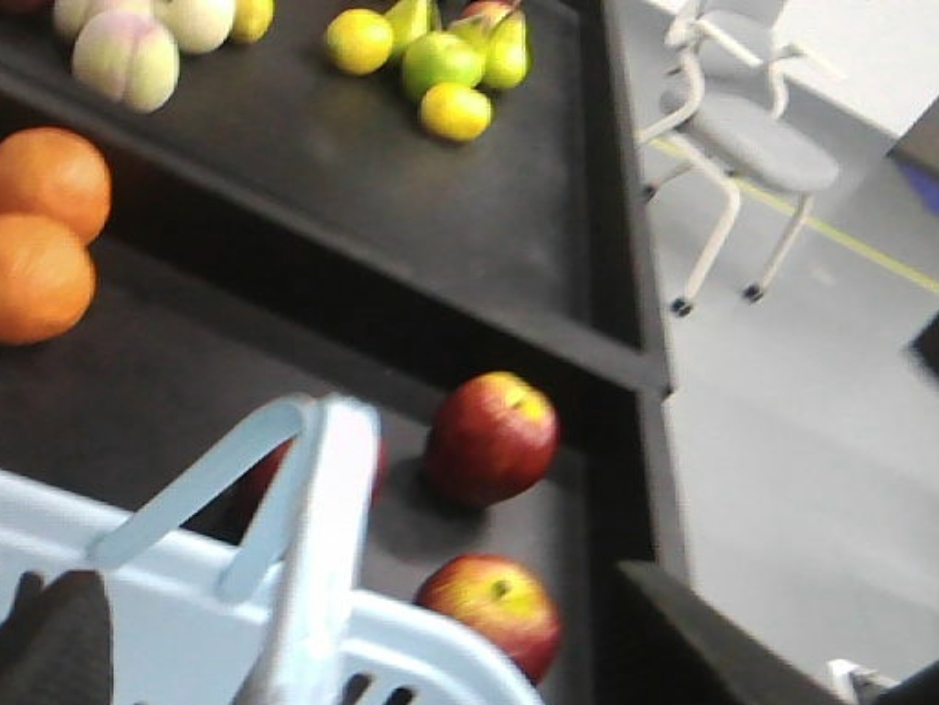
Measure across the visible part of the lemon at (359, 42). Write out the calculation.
Physical size ≈ 7.0 cm
Endpoints: (326, 42), (392, 42)
Size in pixels = 392 - 326 = 66 px
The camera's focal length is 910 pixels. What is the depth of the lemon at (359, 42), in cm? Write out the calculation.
Depth = focal length · physical size / size in pixels = 910 · 7.0 / 66 = 96.5 cm
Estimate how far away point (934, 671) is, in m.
0.452
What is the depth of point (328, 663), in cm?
16.8
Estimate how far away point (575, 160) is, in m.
1.072
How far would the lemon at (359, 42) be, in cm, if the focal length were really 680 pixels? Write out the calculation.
Depth = focal length · physical size / size in pixels = 680 · 7.0 / 66 = 72.1 cm
